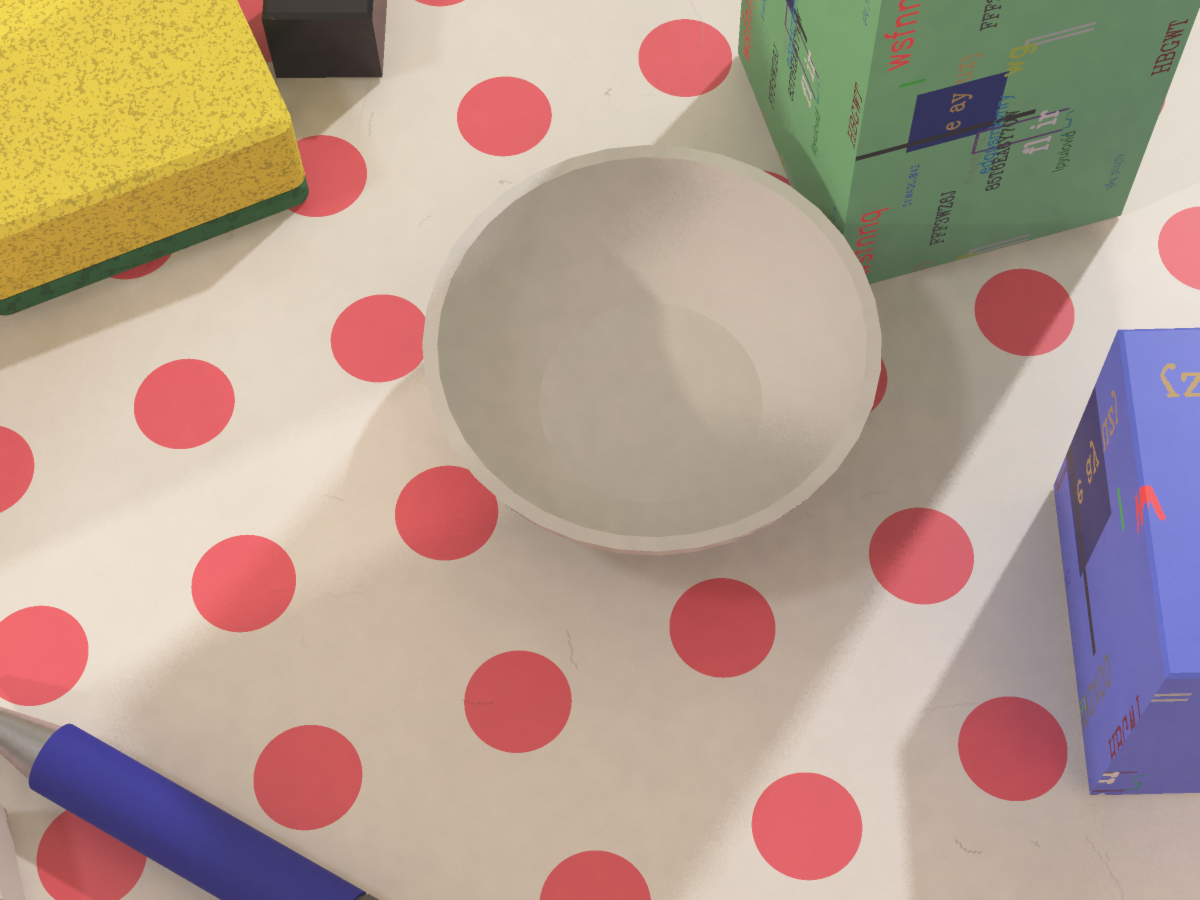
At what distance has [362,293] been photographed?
491 millimetres

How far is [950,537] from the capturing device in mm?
464

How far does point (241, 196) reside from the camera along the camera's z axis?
1.597 feet

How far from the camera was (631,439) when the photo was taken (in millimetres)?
470

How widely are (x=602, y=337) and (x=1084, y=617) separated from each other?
11.8 cm

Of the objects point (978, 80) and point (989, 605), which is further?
point (989, 605)

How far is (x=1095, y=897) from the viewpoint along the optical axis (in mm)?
431

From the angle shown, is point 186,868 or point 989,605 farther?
point 989,605

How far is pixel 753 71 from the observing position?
505 millimetres

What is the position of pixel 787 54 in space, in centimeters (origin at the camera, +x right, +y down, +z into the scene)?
(4.0, -8.3, 46.9)

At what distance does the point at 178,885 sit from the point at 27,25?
189 mm

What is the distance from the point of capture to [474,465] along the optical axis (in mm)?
437

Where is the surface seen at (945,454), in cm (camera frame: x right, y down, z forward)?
(7.3, 0.1, 47.2)

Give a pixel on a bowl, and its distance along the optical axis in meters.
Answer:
[652, 349], 0.479 meters

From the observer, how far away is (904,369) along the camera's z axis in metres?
0.481

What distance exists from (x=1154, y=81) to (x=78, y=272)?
23.1 cm

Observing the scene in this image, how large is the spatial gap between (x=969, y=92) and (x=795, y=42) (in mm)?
46

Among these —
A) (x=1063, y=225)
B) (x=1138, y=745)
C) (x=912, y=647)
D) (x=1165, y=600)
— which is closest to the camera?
(x=1165, y=600)
